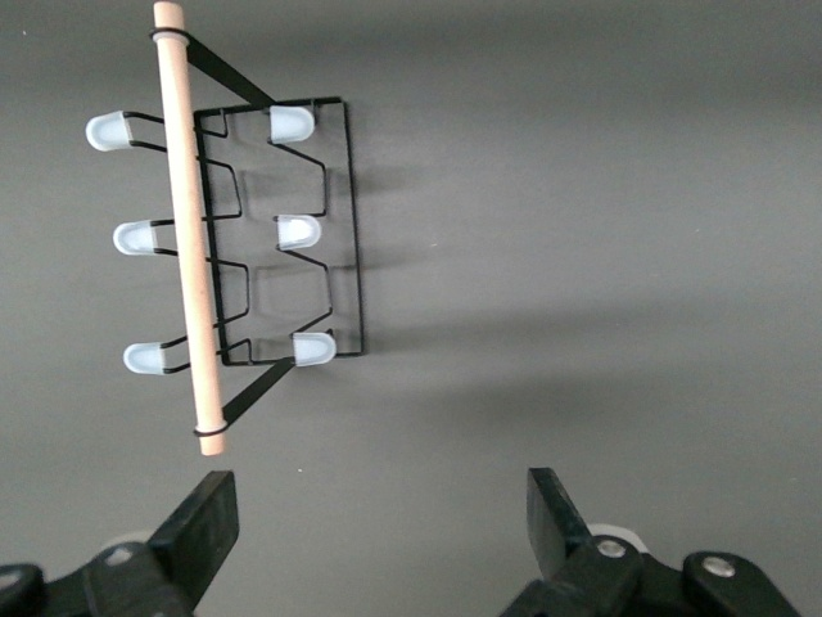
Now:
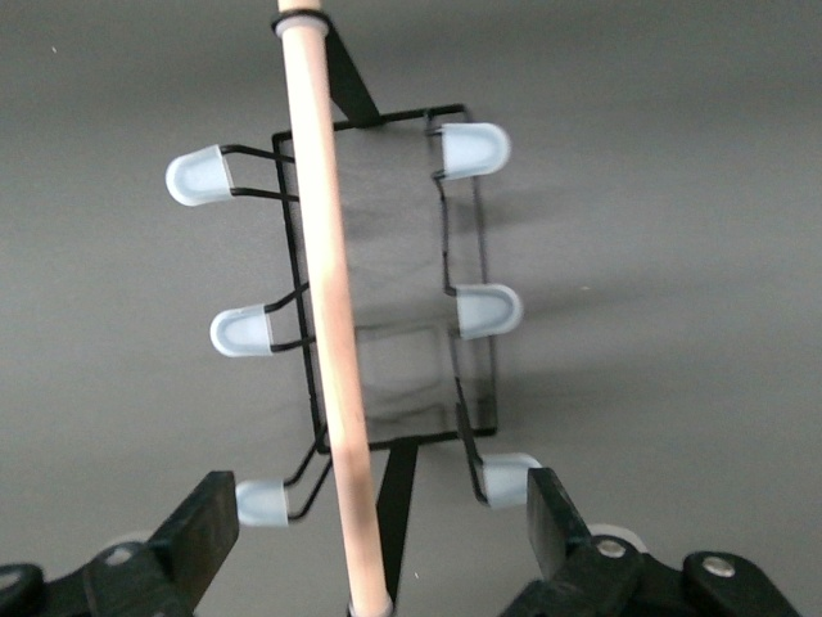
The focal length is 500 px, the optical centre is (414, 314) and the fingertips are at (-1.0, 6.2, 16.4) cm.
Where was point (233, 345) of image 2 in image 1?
[129, 247]
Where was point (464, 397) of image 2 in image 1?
[337, 326]
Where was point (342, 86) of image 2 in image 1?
[231, 80]
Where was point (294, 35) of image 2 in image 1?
[164, 44]
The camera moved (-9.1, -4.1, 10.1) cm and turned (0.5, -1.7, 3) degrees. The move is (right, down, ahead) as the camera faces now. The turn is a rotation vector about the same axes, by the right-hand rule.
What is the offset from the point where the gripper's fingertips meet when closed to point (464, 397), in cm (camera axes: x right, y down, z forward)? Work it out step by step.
In image 1: (337, 326)
Lens distortion: small
Corrected for the turn = (337, 326) rotated by (-0.5, 1.7, -3) degrees = (353, 334)
Disparity in x = 353 - 464 = -111 px
Pixels from centre = 353 - 414 = -61 px
Depth = (focal length * move right - pixels from centre * move ahead) / disparity = (500 * (-9.1) - (-61) * 10.1) / (-111) = (-4550 - (-616.1)) / (-111) = -3933.9 / (-111) = 35.4 cm
Right of the camera = (x - centre x) * depth / focal length = (464 - 414) * 35.4 / 500 = 3.5 cm
Down from the camera = (y - centre y) * depth / focal length = (397 - 314) * 35.4 / 500 = 5.9 cm
From the fingertips = (right, down, depth) - fingertips = (3.5, 5.9, 35.4) - (-1.0, 6.2, 16.4) = (4.5, -0.3, 19.0) cm
Between the fingers? no
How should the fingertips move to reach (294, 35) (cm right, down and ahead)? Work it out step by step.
In image 1: (164, 44)
Lens distortion: small
Corrected for the turn = (164, 44) rotated by (-0.5, 1.7, -3) degrees = (170, 66)
Disparity in x = 170 - 294 = -124 px
Pixels from centre = 170 - 414 = -244 px
Depth = (focal length * move right - pixels from centre * move ahead) / disparity = (500 * (-9.1) - (-244) * 10.1) / (-124) = (-4550 - (-2464.4)) / (-124) = -2085.6 / (-124) = 16.8 cm
Right of the camera = (x - centre x) * depth / focal length = (294 - 414) * 16.8 / 500 = -4.0 cm
Down from the camera = (y - centre y) * depth / focal length = (35 - 314) * 16.8 / 500 = -9.4 cm
From the fingertips = (right, down, depth) - fingertips = (-4.0, -9.4, 16.8) - (-1.0, 6.2, 16.4) = (-3.0, -15.6, 0.4) cm
Between the fingers? no
